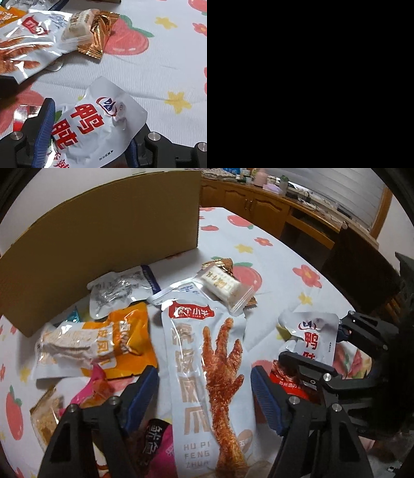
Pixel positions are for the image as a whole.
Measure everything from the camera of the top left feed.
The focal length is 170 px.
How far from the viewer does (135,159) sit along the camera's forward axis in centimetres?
7.0

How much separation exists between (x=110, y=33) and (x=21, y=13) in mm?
118

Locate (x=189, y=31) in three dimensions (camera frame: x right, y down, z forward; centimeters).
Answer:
(12.0, -6.8, 20.7)

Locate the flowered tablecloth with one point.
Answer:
(186, 43)

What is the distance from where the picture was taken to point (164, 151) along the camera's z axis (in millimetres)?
69

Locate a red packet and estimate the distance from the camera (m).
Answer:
(25, 113), 0.120 m

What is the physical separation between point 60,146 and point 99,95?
0.039 meters

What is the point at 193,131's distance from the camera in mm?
121

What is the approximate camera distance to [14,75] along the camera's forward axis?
0.418 ft

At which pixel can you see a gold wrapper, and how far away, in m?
[100,32], 0.166 m

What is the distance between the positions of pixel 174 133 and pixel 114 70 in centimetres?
7.7

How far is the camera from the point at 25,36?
0.148m

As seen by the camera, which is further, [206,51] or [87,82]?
[206,51]

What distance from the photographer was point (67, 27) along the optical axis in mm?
154

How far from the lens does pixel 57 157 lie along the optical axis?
9.1 cm

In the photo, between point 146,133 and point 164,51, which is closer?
point 146,133

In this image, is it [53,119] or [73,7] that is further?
[73,7]

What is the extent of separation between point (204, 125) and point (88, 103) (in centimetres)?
10.1

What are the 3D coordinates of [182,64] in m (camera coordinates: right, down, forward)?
(0.084, -0.018, 0.167)

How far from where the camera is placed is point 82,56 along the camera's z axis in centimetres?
16.4
